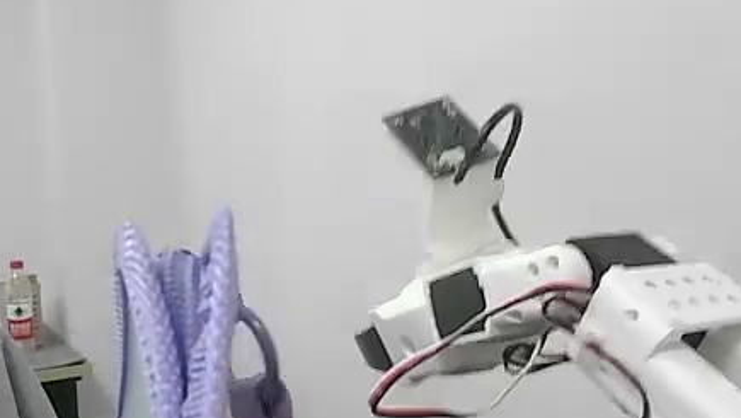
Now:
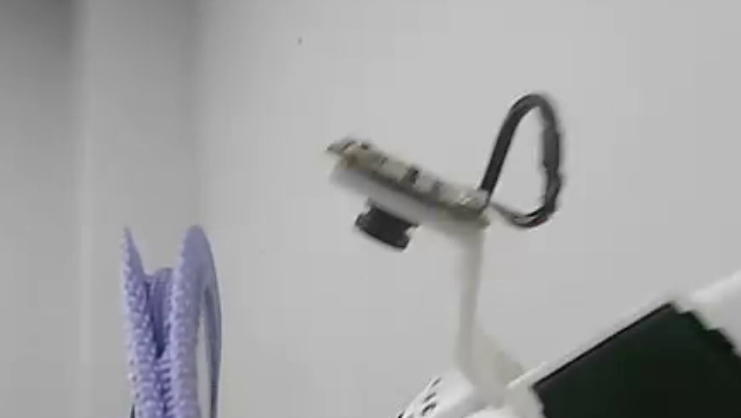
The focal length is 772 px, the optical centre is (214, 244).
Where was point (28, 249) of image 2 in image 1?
out of view
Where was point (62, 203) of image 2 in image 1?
out of view
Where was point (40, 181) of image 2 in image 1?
out of view
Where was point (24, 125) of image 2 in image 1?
out of view
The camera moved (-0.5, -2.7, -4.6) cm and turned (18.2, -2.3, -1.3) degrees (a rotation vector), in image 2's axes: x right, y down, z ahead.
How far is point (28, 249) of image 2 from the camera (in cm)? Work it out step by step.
Same point in image 1: out of view, so can't triangulate
Estimated depth ≈ 225.0 cm
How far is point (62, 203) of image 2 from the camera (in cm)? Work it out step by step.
Same point in image 1: out of view, so can't triangulate
Estimated depth ≈ 227.6 cm
